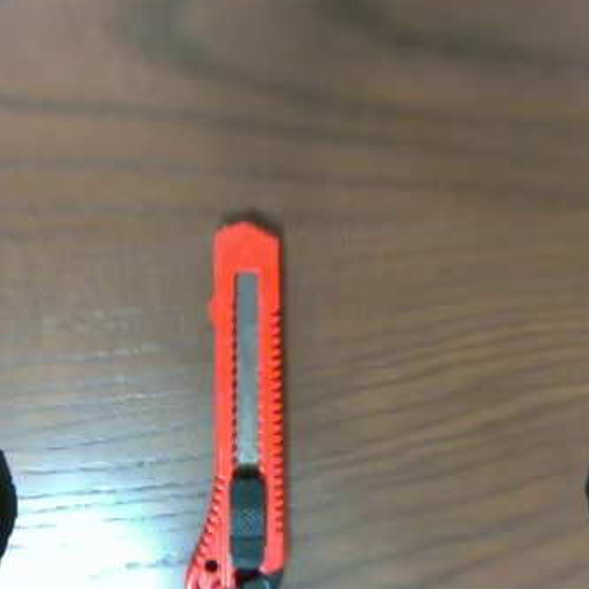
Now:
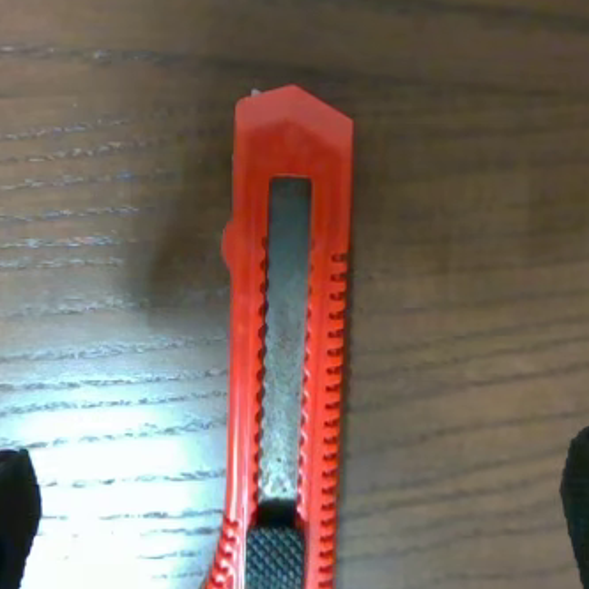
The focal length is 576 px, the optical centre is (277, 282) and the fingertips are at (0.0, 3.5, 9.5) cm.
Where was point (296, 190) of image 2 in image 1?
[250, 278]
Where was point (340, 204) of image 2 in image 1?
[274, 283]
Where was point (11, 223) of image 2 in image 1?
[86, 304]
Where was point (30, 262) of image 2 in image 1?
[96, 326]
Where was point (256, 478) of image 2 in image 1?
[234, 450]
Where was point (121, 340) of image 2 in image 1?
[151, 371]
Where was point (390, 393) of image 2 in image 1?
[313, 396]
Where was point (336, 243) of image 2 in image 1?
[273, 305]
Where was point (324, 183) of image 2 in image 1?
[264, 273]
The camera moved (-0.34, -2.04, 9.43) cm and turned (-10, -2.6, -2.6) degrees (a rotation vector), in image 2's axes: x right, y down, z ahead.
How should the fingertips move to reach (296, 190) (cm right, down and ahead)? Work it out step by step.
Same point in image 1: (250, 278)
Lens distortion: small
With the camera's turn undone = (250, 278) rotated by (10, 2.6, 2.6) degrees = (279, 176)
Parallax in x = 279 - 296 = -17 px
Pixels from centre = 279 - 277 = 2 px
Depth = (focal length × move right - pixels from centre × move ahead) / parallax = (576 × (-0.34) - 2 × 9.43) / (-17) = (-195.84 - 18.86) / (-17) = -214.7 / (-17) = 12.6 cm
Right of the camera = (x - centre x) × depth / focal length = (296 - 277) × 12.6 / 576 = 0.4 cm
Down from the camera = (y - centre y) × depth / focal length = (190 - 282) × 12.6 / 576 = -2.0 cm
From the fingertips = (right, down, depth) - fingertips = (0.4, -2.0, 12.6) - (0.0, 3.5, 9.5) = (0.4, -5.5, 3.1) cm
Is that point where the fingertips would close? no
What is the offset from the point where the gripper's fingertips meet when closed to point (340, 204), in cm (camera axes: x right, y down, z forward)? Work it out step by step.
Same point in image 1: (274, 283)
Lens distortion: small
With the camera's turn undone = (274, 283) rotated by (10, 2.6, 2.6) degrees = (303, 182)
Parallax in x = 303 - 340 = -37 px
Pixels from centre = 303 - 277 = 26 px
Depth = (focal length × move right - pixels from centre × move ahead) / parallax = (576 × (-0.34) - 26 × 9.43) / (-37) = (-195.84 - 245.18) / (-37) = -441.02 / (-37) = 11.9 cm
Right of the camera = (x - centre x) × depth / focal length = (340 - 277) × 11.9 / 576 = 1.3 cm
Down from the camera = (y - centre y) × depth / focal length = (204 - 282) × 11.9 / 576 = -1.6 cm
From the fingertips = (right, down, depth) - fingertips = (1.3, -1.6, 11.9) - (0.0, 3.5, 9.5) = (1.3, -5.1, 2.4) cm
Is that point where the fingertips would close? no
